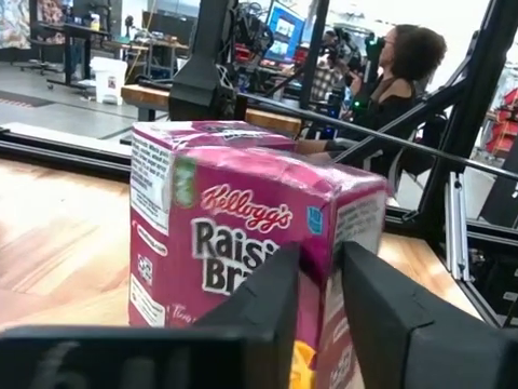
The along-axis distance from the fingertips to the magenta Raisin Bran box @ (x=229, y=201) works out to 1.8 cm.
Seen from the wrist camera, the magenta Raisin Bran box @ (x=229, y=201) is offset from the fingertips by 3.2 cm to the left.
